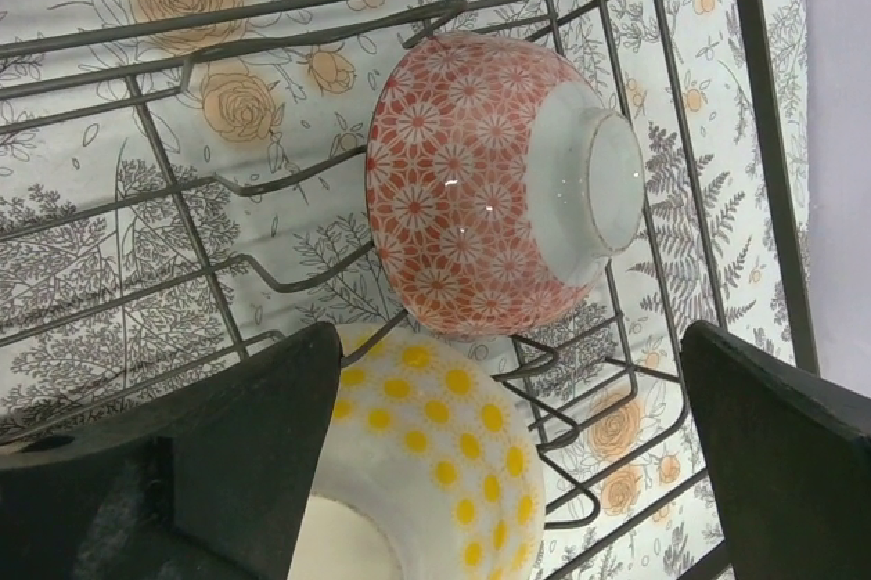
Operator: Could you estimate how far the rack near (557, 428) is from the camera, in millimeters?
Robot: 324 mm
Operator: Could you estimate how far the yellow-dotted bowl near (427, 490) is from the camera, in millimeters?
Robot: 166 mm
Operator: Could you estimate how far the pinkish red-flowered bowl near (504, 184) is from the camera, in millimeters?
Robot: 178 mm
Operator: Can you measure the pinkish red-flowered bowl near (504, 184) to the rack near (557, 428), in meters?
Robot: 0.188 m
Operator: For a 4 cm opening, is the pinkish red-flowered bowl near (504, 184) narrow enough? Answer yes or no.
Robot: no
